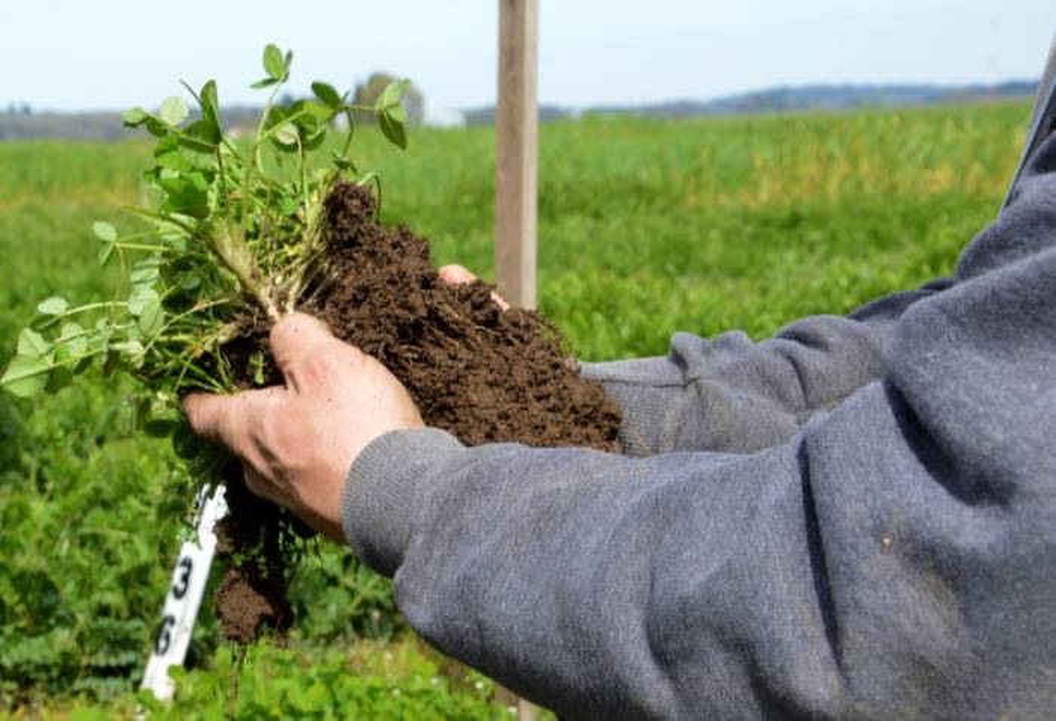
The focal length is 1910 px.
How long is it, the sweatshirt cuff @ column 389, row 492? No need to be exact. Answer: 7 centimeters
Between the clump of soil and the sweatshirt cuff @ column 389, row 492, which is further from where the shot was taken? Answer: the clump of soil
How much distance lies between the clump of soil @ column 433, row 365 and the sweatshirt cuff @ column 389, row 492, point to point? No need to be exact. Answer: 17 centimeters
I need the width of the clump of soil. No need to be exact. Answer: 20 centimeters
